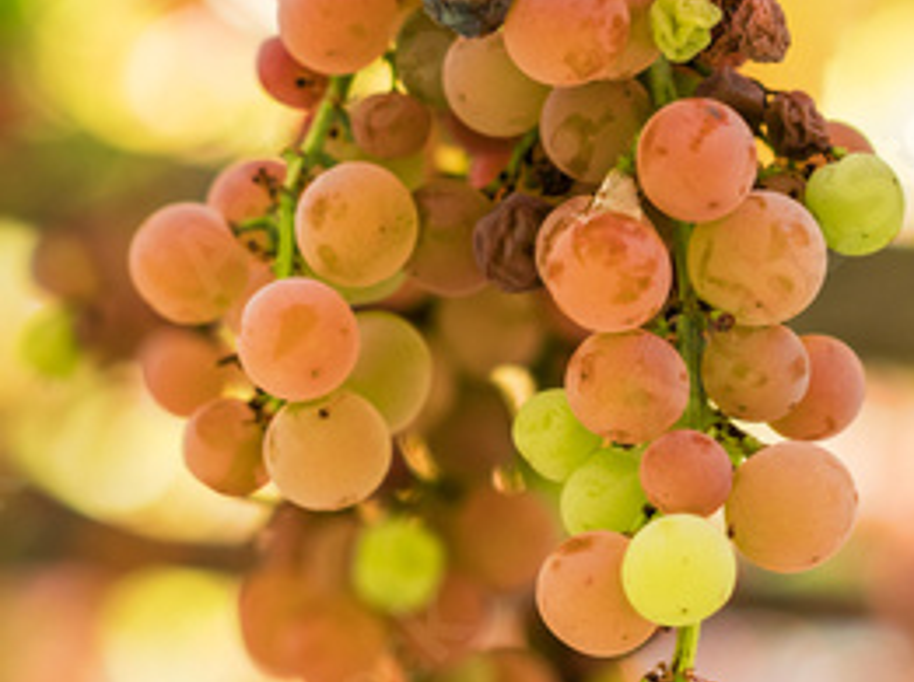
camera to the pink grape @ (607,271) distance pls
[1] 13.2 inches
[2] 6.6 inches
1
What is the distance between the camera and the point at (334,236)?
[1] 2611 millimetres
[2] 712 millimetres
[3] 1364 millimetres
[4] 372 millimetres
4
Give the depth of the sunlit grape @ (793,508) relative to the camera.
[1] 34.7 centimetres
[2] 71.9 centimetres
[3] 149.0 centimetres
1
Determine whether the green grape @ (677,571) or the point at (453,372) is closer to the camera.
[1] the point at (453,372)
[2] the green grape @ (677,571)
2
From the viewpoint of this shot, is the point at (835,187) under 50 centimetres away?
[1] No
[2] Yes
2
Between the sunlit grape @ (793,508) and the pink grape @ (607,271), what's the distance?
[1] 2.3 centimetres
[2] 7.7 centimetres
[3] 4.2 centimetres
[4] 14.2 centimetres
3
